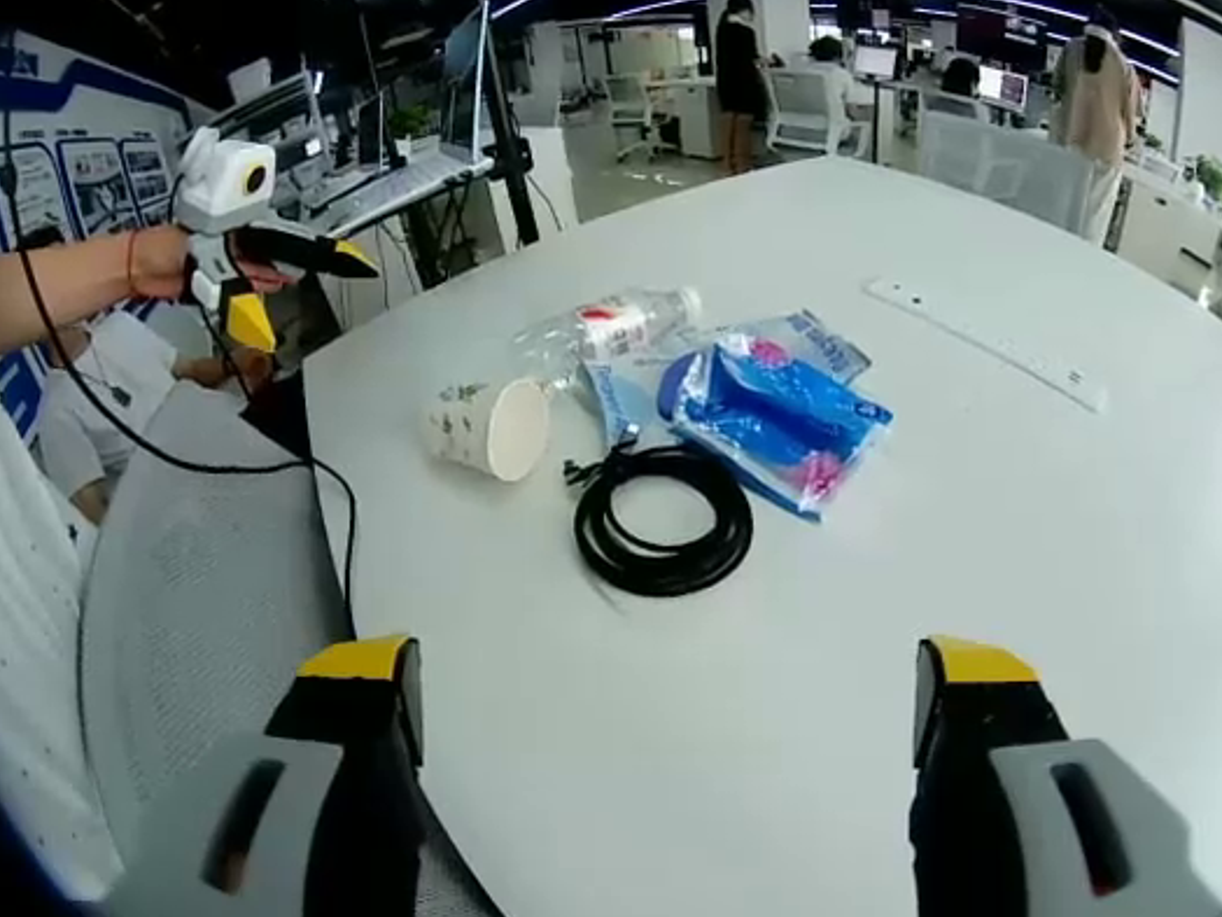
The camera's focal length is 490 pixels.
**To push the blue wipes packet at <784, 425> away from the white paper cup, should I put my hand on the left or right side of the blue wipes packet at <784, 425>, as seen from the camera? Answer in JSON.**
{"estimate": "left"}

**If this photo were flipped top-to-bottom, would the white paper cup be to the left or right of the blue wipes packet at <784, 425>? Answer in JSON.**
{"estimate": "left"}

